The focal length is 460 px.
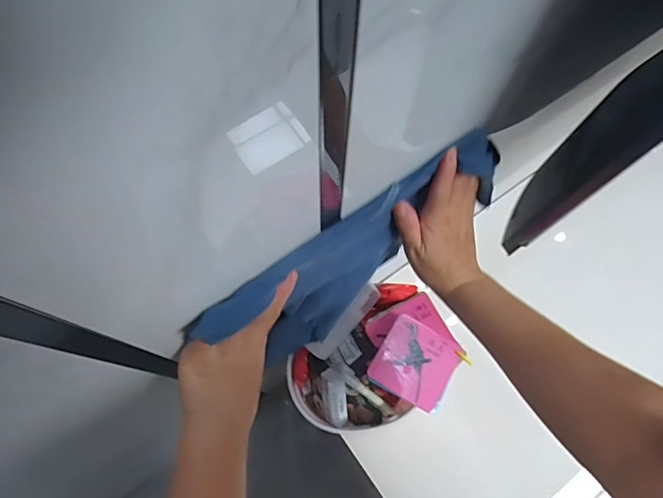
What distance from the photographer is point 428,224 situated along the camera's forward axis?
0.437 m

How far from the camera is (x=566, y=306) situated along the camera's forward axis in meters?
1.989

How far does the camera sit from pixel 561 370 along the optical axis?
1.188ft

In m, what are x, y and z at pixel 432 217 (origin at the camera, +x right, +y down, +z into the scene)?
(0.096, -0.030, 0.435)

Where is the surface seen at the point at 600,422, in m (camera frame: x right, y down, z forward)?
(0.194, 0.125, 0.328)

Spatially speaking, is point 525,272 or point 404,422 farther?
point 525,272

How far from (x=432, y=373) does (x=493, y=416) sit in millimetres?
184

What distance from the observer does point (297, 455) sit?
3.694 feet

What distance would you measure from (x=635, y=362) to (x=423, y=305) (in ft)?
6.452

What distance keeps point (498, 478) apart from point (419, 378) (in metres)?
0.232

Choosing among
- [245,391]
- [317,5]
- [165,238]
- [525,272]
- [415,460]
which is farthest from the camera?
[525,272]

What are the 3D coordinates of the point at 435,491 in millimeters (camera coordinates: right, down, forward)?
(150, 350, 658)

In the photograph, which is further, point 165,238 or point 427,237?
point 427,237

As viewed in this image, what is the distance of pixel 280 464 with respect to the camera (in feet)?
3.661

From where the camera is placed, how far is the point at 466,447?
66.8 centimetres

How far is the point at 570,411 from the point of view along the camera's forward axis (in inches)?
13.83

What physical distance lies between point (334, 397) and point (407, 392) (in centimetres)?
9.2

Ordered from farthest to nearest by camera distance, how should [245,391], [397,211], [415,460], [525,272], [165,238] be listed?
1. [525,272]
2. [415,460]
3. [397,211]
4. [245,391]
5. [165,238]

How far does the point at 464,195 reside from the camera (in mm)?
437

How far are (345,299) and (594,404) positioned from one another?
0.798 ft

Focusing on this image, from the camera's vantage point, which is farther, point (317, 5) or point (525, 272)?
point (525, 272)

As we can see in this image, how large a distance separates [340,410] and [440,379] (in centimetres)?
13.3

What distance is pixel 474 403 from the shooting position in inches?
26.60
